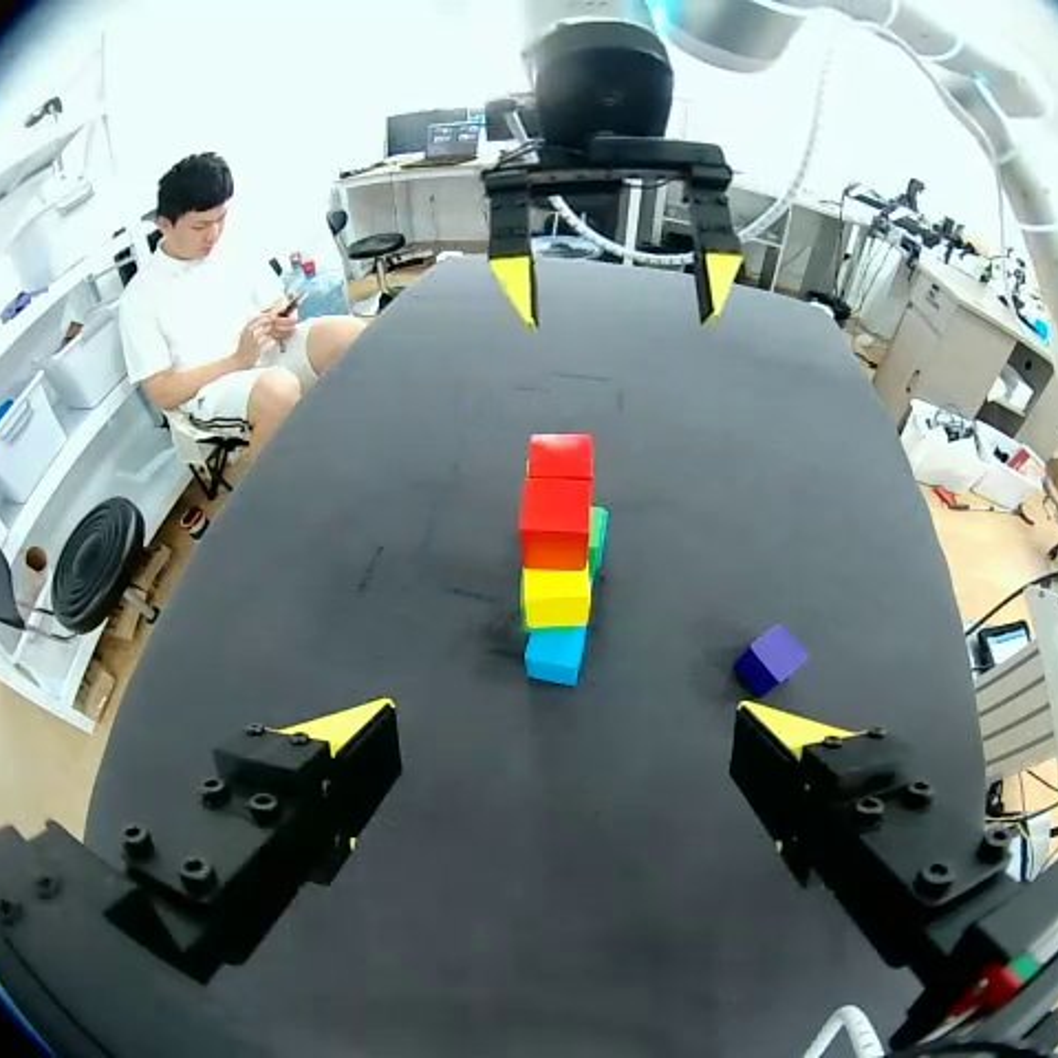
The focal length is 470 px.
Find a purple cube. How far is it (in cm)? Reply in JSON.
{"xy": [770, 662], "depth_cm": 25.4}
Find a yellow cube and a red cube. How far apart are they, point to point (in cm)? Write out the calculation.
Yellow cube: at (554, 594), depth ≈ 21.4 cm
Red cube: at (554, 519), depth ≈ 20.2 cm
Offset in the image plane ≈ 3.4 cm
Depth offset = 21.4 − 20.2 = 1.2 cm
Straight-line distance = √(offset in the image plane² + depth offset²) = √(3.4² + 1.2²) = 3.6 cm
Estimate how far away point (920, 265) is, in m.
1.333
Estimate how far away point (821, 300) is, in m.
2.009
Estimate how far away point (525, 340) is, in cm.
51.1
